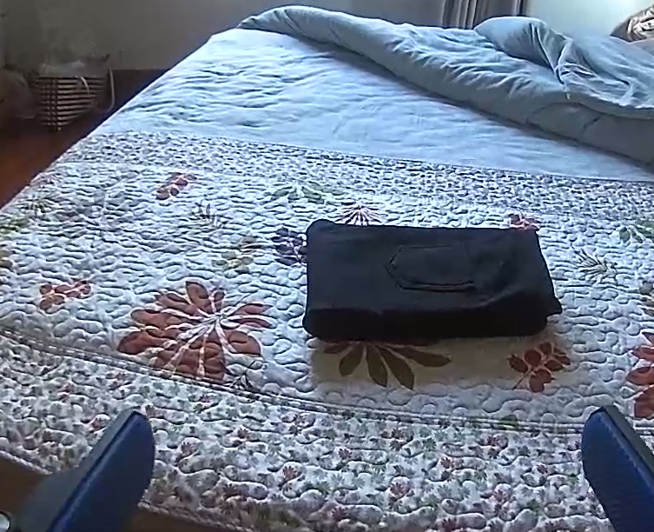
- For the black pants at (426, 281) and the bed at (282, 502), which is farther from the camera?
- The black pants.
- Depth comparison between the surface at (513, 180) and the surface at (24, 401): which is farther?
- The surface at (513, 180).
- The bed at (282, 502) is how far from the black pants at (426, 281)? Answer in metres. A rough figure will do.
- Around 0.32 m.
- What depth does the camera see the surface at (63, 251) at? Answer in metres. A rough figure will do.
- Around 0.73 m.
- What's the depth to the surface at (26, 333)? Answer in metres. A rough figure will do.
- Around 0.59 m.
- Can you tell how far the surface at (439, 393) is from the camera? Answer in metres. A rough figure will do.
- Around 0.56 m.
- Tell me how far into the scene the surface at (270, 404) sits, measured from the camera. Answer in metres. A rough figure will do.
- Around 0.55 m.
